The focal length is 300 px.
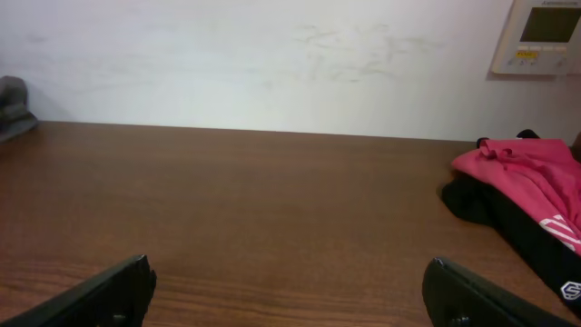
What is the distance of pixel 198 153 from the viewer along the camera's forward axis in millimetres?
539

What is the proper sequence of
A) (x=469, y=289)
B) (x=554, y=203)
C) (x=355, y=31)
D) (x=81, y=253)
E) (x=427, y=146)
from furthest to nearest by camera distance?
1. (x=427, y=146)
2. (x=355, y=31)
3. (x=554, y=203)
4. (x=81, y=253)
5. (x=469, y=289)

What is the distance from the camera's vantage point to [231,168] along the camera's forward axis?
496 mm

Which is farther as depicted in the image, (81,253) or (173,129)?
(173,129)

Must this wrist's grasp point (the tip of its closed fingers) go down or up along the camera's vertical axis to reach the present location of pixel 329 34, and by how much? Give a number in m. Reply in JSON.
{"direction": "up", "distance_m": 0.268}

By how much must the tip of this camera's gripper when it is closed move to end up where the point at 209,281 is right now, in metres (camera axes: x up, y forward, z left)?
(-0.086, 0.204, 0.080)

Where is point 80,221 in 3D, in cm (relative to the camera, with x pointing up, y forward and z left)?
(-7.4, 37.1, 26.4)

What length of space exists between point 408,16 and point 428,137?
246mm

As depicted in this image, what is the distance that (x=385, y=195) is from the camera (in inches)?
17.17

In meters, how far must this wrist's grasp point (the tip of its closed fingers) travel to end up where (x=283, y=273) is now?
0.23

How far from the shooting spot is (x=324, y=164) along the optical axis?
0.51 m

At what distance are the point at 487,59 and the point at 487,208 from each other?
12.15 inches

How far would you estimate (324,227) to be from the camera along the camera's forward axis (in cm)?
37.2

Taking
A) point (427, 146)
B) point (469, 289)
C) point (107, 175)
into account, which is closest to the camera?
point (469, 289)

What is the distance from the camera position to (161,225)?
0.37 meters

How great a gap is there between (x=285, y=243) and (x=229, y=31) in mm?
407

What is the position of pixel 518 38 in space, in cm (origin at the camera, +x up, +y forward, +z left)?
(21.3, 50.0, -39.6)

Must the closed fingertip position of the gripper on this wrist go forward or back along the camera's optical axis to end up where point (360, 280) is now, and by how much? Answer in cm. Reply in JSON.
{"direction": "forward", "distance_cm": 20.9}

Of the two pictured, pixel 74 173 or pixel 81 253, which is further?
pixel 74 173

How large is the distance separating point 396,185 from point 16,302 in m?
0.47

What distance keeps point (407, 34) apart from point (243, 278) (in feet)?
1.61

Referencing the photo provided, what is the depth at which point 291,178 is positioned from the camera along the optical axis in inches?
18.54

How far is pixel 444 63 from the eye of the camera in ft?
1.79

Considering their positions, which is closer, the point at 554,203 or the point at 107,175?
the point at 554,203

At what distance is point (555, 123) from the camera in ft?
1.93

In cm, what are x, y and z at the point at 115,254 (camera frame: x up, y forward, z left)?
(-10.2, 32.4, 19.1)

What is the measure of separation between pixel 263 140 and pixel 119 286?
20.71 inches
